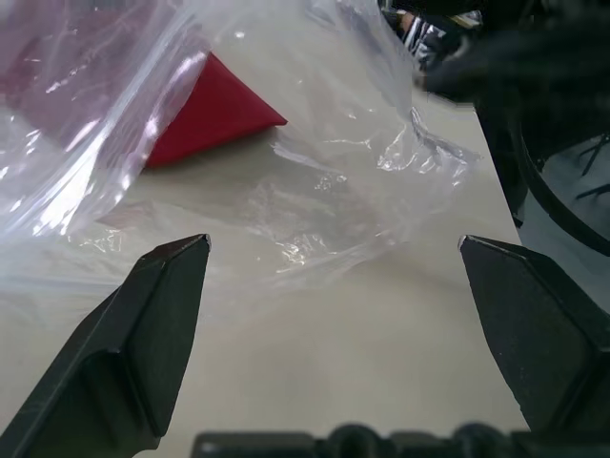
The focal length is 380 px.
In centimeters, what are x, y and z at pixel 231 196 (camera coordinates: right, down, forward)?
(-4.2, -1.9, 21.2)

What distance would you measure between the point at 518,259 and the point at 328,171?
18.0cm

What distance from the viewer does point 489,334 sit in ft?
0.28

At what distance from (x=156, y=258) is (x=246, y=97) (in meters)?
0.20

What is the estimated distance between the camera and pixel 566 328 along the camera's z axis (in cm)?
6.3

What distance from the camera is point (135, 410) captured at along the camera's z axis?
64mm

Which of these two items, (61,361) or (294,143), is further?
(294,143)

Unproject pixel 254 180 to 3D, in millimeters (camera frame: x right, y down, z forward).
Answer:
(-30, -30, 227)

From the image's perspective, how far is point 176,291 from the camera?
0.252 ft

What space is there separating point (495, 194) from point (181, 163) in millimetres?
212

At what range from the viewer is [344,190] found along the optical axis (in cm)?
23.8

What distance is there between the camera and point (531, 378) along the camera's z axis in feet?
0.23

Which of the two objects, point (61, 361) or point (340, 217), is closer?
point (61, 361)

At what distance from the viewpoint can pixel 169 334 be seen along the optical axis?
7.3 centimetres

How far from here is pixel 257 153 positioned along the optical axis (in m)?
0.24

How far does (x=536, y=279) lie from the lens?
0.07 meters

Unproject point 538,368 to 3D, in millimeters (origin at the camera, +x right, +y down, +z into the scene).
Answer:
(44, 26, 69)

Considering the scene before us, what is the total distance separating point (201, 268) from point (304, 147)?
0.595 feet

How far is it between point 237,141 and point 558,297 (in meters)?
0.21

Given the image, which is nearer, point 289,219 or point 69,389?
point 69,389
